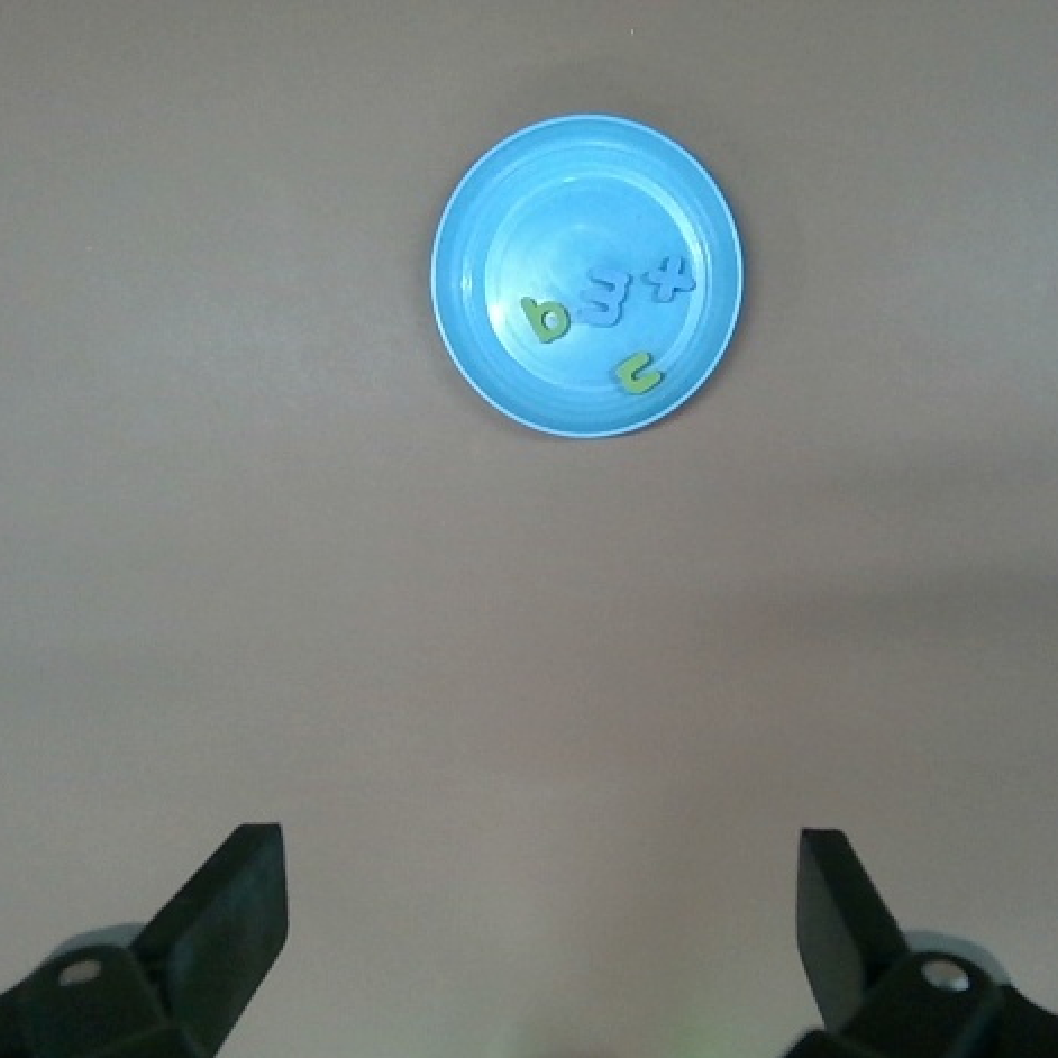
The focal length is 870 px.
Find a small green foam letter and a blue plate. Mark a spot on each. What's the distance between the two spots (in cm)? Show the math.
Small green foam letter: at (546, 315), depth ≈ 57.8 cm
Blue plate: at (585, 275), depth ≈ 57.4 cm
Gap in the image plane ≈ 3.6 cm
Depth gap = 57.8 − 57.4 = 0.4 cm
Total distance = √(gap in the image plane² + depth gap²) = √(3.6² + 0.4²) = 3.6 cm
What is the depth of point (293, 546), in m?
0.62
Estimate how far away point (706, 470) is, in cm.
59.9
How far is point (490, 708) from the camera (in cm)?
63.8
